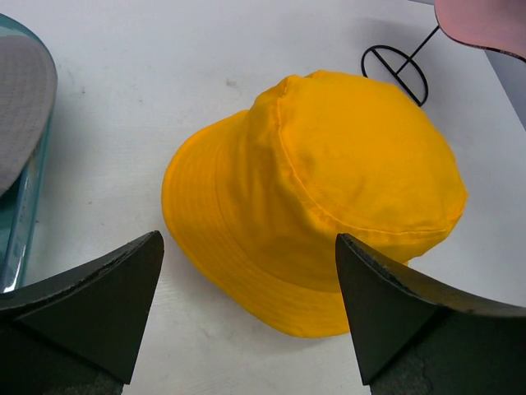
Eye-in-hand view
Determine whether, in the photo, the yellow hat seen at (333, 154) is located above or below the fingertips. above
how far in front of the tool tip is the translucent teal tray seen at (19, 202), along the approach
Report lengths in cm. about 7.8 centimetres
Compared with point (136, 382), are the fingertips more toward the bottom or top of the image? top
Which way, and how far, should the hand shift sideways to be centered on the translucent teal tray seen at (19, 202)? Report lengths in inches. left 7.5 inches
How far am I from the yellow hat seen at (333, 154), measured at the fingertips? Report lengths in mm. about 71 millimetres
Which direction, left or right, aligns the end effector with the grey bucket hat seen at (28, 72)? left
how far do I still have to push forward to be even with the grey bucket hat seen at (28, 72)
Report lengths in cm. about 16.2 centimetres
